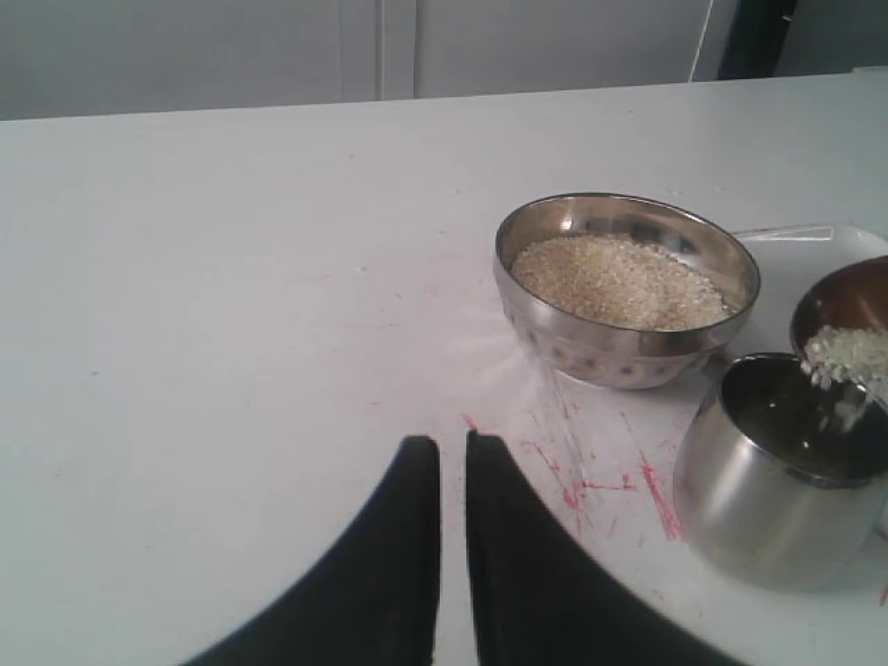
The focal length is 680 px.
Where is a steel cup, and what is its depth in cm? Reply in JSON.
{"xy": [770, 479], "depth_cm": 28.7}
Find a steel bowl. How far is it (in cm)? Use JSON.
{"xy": [625, 335], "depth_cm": 36.6}
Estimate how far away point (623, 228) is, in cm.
48.5
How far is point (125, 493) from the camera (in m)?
0.353
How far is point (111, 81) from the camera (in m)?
0.830
